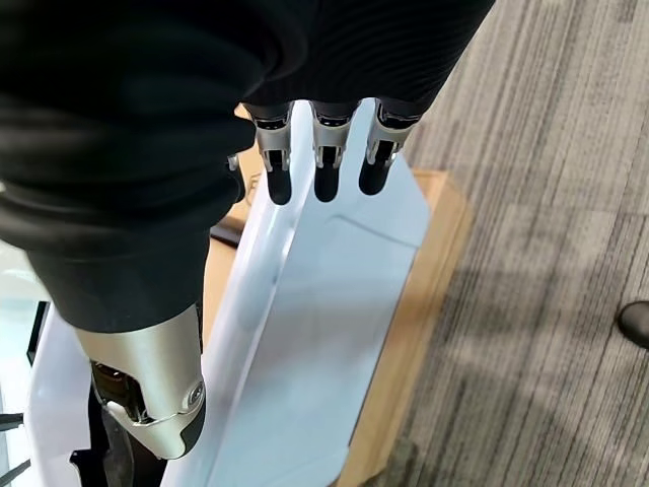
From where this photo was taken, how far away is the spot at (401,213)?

36.0 cm

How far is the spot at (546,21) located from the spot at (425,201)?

46.0 cm

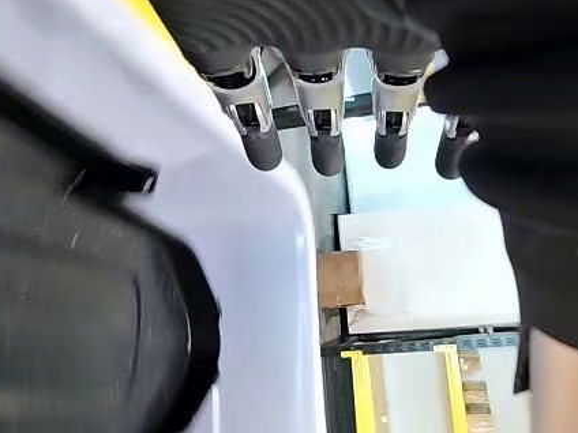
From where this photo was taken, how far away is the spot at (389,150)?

18.3 cm

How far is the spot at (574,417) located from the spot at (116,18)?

17.7 cm

